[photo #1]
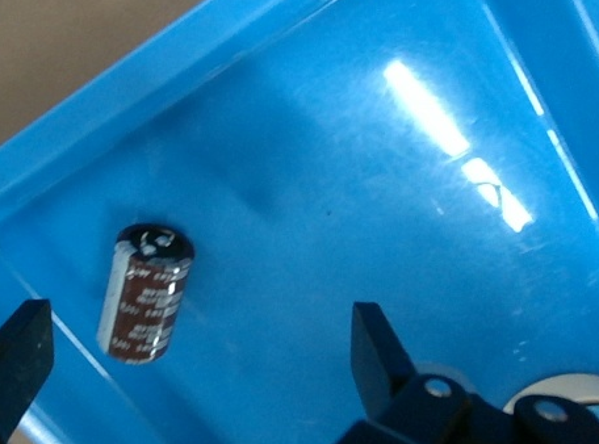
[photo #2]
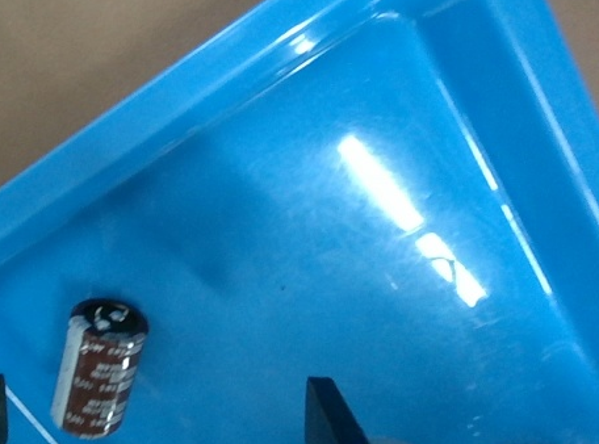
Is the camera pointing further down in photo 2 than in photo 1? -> no
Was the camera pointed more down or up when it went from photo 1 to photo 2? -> up
